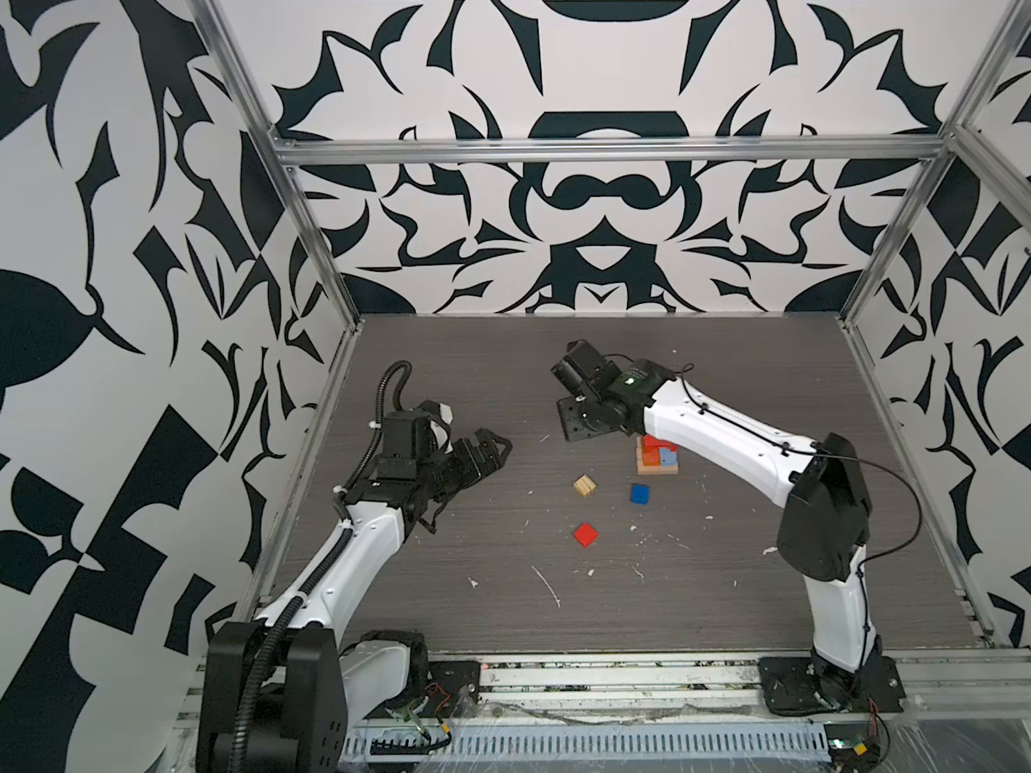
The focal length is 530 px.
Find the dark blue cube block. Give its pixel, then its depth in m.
(642, 494), 0.949 m
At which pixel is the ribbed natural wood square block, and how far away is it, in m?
(584, 484), 0.947 m
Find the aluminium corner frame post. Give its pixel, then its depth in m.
(334, 272), 1.167 m
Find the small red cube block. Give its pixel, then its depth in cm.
(585, 534), 89.6 cm
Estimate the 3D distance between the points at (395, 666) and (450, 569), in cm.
24.7
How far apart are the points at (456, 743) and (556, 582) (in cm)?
24.9
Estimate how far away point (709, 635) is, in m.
0.806
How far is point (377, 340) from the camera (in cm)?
126.0
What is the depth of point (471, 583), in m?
0.854
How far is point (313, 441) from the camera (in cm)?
108.6
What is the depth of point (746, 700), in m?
0.752
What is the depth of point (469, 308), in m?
1.270
